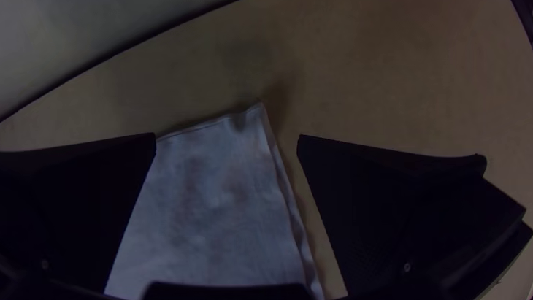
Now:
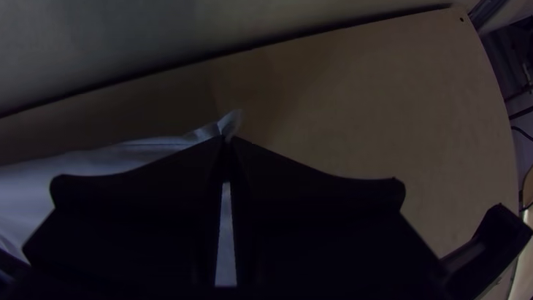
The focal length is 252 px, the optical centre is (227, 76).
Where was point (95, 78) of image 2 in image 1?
[76, 63]
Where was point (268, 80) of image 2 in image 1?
[263, 31]
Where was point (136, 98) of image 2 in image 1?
[117, 75]
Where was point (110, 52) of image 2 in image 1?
[83, 29]
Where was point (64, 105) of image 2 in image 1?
[49, 97]
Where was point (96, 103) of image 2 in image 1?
[78, 89]
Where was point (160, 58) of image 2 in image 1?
[139, 27]
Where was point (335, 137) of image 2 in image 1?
[353, 90]
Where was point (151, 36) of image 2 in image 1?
[122, 1]
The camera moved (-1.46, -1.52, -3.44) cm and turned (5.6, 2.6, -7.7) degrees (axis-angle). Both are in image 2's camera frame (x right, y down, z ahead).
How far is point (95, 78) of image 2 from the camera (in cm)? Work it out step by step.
Same point in image 1: (76, 63)
Lens distortion: too large to triangulate
Depth ≈ 24.9 cm
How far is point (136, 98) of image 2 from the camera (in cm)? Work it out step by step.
Same point in image 1: (117, 75)
Lens distortion: too large to triangulate
Depth ≈ 22.5 cm
